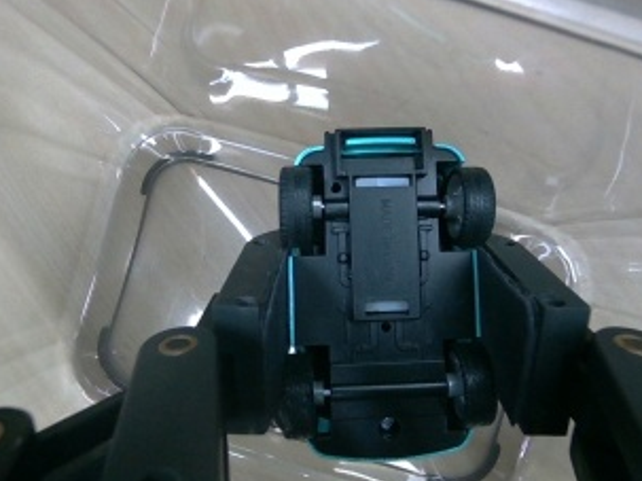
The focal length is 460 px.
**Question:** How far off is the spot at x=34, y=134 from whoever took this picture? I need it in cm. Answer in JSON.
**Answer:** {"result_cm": 19.5}

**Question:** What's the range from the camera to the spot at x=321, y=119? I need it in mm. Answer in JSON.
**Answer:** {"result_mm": 188}

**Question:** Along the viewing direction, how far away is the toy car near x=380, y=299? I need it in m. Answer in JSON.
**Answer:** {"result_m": 0.093}

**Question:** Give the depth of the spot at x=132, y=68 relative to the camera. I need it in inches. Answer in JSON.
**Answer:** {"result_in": 7.5}

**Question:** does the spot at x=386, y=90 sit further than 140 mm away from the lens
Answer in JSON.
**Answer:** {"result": true}

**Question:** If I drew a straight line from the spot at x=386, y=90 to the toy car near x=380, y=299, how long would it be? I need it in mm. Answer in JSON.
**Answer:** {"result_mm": 120}

